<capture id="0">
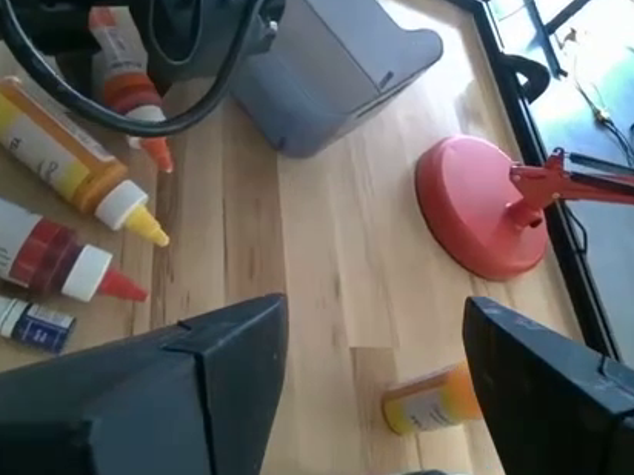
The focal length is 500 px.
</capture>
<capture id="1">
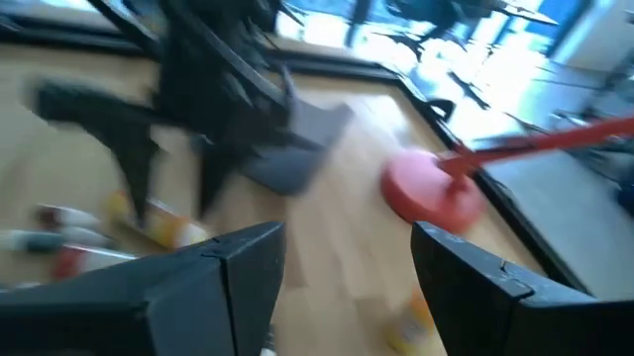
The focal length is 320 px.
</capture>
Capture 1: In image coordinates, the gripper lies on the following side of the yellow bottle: right.
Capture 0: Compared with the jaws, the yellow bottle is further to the left in the image.
